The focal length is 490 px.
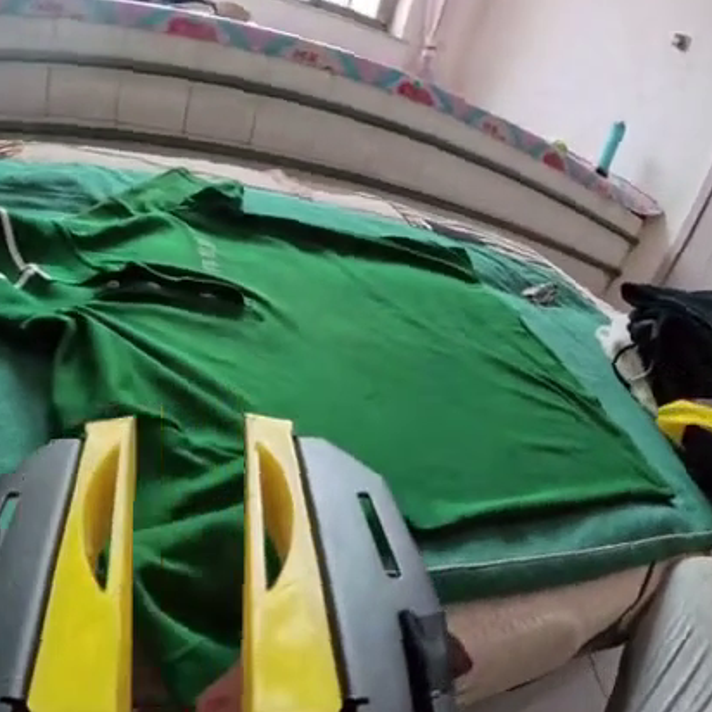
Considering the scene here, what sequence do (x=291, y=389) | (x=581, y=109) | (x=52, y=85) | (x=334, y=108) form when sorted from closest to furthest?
(x=291, y=389) → (x=52, y=85) → (x=334, y=108) → (x=581, y=109)

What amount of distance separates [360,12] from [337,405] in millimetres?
4456

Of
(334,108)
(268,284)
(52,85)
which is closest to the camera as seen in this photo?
(268,284)

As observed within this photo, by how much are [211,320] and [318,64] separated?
156.3cm

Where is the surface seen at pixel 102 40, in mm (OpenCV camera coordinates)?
(-744, -1105, 1320)

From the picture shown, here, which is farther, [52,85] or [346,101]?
[346,101]

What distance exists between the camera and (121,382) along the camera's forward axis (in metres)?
0.34

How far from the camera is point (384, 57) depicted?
12.832 feet

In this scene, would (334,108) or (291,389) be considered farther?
(334,108)

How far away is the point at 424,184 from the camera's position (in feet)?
7.18

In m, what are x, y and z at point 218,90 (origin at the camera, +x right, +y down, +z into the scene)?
(-0.428, -0.972, 1.600)

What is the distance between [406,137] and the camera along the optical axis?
2.01 meters

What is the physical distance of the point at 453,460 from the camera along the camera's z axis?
1.632 feet

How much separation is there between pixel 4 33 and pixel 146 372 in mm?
1629

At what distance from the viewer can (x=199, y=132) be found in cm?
166.3

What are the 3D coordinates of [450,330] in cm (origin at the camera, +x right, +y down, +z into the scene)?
(14.5, -4.0, 76.3)

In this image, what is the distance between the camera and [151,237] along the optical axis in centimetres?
64.5

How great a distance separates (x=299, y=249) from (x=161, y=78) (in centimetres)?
118.5

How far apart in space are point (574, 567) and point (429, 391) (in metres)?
0.26

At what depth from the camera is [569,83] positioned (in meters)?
3.25

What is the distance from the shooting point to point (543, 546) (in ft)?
1.48

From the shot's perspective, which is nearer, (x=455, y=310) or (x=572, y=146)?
(x=455, y=310)

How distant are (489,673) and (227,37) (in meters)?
1.85
